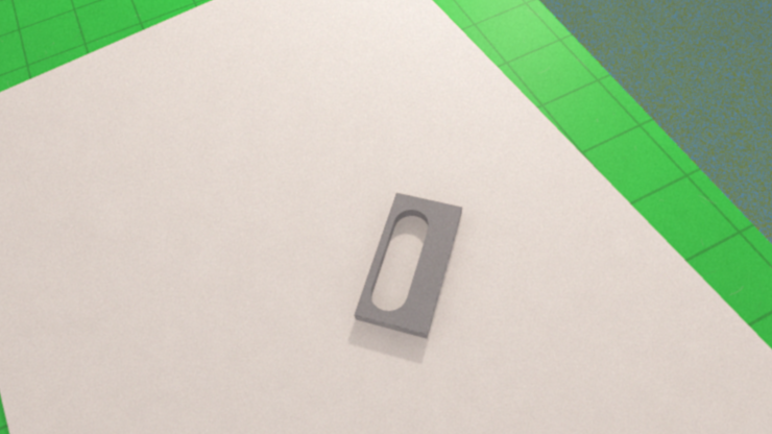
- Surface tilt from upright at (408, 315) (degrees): 90 degrees
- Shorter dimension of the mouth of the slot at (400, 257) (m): 0.026 m
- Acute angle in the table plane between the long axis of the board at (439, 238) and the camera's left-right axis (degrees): 73 degrees
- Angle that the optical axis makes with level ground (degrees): 60 degrees
